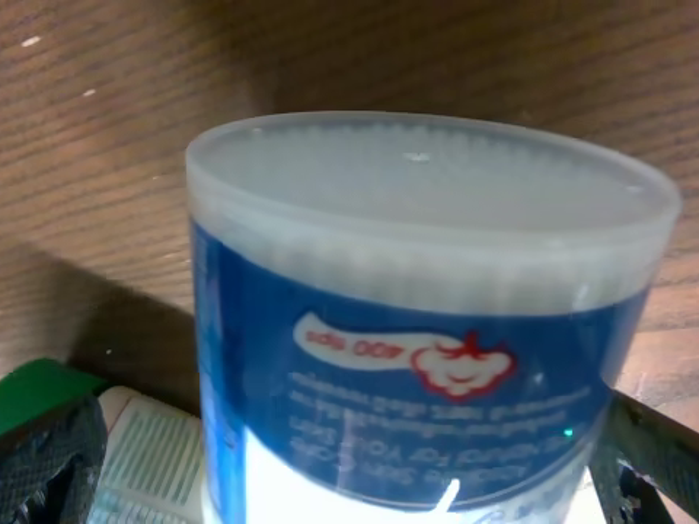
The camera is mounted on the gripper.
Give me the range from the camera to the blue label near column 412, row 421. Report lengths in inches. 2.8
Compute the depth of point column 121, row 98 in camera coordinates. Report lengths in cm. 11.9
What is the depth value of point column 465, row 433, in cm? 7.3
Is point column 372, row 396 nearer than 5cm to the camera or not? No.
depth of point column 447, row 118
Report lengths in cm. 11.2
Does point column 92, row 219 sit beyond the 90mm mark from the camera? Yes.
